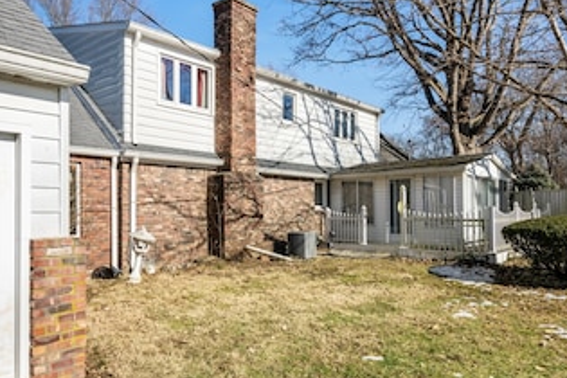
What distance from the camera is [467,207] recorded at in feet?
47.5

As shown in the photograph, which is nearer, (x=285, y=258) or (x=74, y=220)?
(x=74, y=220)

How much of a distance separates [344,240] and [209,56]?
7161 millimetres

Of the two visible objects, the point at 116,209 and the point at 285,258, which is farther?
the point at 285,258

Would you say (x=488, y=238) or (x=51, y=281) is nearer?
(x=51, y=281)

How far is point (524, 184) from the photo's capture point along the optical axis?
24135 mm

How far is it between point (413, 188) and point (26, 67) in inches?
528

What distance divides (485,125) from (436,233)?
7548 mm

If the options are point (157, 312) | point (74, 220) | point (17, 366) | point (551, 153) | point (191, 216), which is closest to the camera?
point (17, 366)

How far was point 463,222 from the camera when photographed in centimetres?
1341

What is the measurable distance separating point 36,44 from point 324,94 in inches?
534

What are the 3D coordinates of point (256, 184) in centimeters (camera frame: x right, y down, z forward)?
(-79, -11, 1312)

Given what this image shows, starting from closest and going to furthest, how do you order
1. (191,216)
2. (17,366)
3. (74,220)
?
(17,366), (74,220), (191,216)

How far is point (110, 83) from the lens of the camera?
36.5 ft

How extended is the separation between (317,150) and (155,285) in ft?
29.7

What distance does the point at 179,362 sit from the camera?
507 centimetres

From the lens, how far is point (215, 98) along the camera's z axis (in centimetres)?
1291

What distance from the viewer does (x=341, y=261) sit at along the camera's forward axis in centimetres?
1301

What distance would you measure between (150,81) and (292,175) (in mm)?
5586

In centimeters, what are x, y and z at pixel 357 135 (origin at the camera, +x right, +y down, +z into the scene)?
(268, -199, 1866)

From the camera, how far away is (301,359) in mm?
5378

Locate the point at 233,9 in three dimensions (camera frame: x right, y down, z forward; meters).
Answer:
(-1.38, -4.70, 12.80)

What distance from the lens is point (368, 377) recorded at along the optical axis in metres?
4.91
